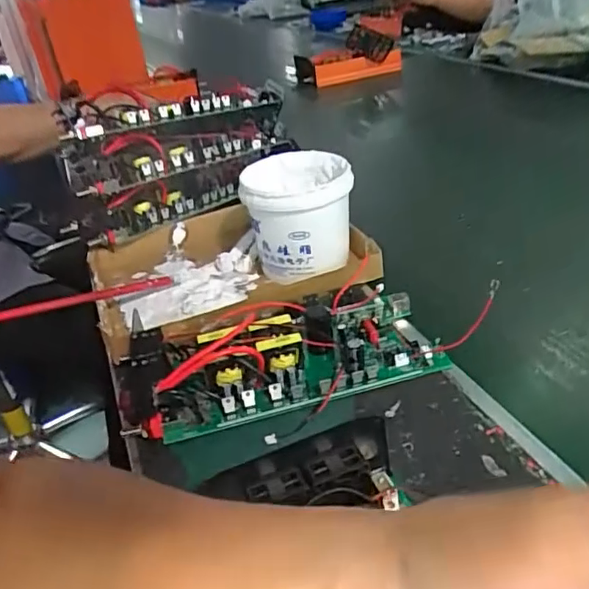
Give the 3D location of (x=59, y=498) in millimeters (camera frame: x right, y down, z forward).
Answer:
(-116, 100, 273)

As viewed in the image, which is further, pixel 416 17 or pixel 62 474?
pixel 416 17

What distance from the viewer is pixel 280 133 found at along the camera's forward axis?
828 millimetres

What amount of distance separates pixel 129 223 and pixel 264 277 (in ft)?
0.70

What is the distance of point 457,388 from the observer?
0.47 meters

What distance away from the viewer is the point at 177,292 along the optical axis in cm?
65.5

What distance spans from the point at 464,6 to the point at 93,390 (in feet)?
6.29

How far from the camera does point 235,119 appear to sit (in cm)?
79.0

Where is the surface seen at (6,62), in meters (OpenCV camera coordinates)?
(-0.809, -0.650, 1.559)

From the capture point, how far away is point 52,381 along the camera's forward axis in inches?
47.52

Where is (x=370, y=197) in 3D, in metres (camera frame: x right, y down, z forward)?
(0.172, -0.219, 1.258)

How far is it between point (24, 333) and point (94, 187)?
587 mm

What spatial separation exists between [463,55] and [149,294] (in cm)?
128.9

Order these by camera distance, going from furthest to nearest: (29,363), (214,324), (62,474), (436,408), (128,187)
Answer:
(29,363), (128,187), (214,324), (436,408), (62,474)

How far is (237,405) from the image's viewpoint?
47.3 cm

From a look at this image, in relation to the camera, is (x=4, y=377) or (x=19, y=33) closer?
(x=4, y=377)

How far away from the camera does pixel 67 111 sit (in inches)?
26.38

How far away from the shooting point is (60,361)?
117.4 centimetres

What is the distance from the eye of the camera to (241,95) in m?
0.78

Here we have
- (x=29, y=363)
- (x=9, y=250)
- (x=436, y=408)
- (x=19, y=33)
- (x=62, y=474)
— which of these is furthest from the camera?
(x=19, y=33)

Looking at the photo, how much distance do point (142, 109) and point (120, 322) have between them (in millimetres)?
280

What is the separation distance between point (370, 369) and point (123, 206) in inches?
15.88

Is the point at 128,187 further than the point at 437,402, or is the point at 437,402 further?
the point at 128,187
